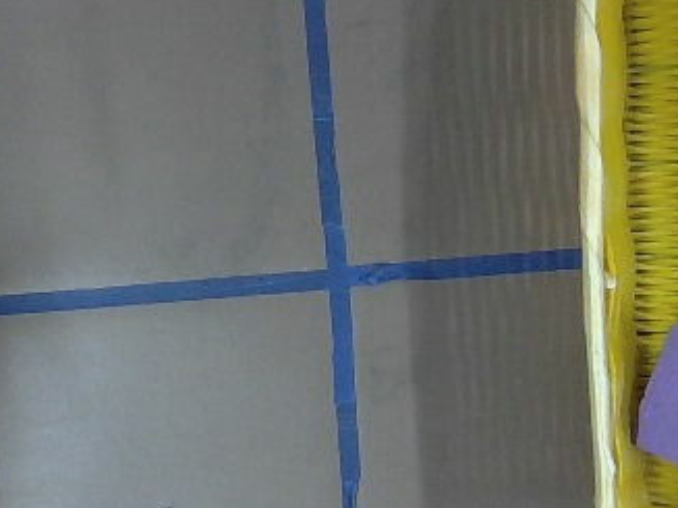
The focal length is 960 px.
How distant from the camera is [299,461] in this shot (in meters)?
0.475

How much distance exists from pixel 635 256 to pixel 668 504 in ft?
0.393

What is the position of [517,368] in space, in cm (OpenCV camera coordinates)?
(8.7, 5.6, 47.5)

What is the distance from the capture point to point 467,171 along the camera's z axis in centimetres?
46.8

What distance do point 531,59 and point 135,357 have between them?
9.39 inches

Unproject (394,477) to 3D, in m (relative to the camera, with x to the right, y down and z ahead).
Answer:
(0.028, 0.111, 0.477)

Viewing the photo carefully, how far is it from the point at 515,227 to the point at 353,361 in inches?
4.00

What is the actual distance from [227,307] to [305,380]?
0.053m

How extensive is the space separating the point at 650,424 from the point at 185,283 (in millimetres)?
223

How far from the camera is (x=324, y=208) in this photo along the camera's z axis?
0.466 m

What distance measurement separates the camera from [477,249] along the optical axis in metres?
0.471

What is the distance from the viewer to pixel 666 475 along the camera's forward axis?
18.33 inches

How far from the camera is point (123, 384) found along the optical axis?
46.9cm

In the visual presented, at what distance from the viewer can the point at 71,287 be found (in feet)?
1.527

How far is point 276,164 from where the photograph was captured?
46.4 centimetres

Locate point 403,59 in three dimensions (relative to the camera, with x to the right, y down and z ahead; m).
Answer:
(0.030, -0.092, 0.463)

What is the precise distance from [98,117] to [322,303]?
0.141 metres

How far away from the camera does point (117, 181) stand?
462 millimetres
